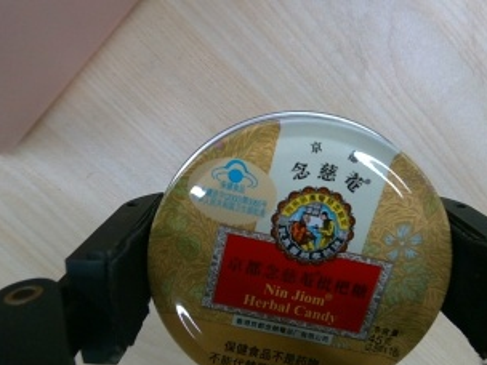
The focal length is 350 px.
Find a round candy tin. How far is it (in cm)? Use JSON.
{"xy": [300, 240], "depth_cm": 6.7}
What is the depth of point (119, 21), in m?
0.153
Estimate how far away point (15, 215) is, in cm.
17.6
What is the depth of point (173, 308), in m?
0.070
